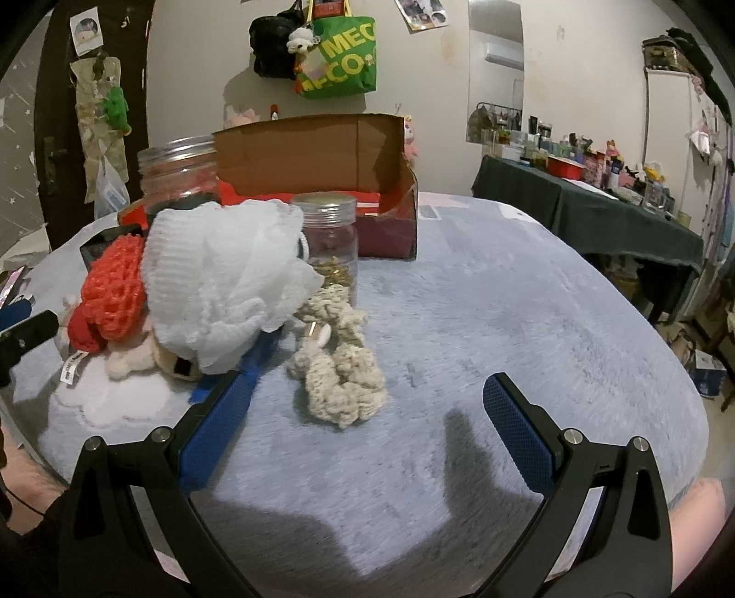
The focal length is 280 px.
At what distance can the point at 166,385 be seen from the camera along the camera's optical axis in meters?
0.130

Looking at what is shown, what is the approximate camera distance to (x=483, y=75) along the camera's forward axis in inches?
37.77

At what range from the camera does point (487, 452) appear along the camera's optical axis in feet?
0.340

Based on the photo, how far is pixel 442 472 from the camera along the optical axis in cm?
9.8

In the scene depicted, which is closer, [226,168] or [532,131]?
[226,168]

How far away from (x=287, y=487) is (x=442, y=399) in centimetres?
8.4

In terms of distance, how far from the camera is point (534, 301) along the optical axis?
20.2 centimetres

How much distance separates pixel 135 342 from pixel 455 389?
19.8 cm

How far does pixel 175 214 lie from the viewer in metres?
0.111

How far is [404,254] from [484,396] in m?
0.171

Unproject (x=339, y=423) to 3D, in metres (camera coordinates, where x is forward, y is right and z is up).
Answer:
(0.113, -0.011, -0.056)

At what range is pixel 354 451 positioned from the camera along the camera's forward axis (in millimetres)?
109

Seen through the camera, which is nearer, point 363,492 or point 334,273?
point 363,492

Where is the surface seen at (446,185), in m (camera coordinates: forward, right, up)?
(1.290, 0.403, 0.531)

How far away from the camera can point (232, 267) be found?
0.337 feet

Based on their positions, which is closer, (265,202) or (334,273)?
(265,202)

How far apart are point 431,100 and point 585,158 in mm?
755
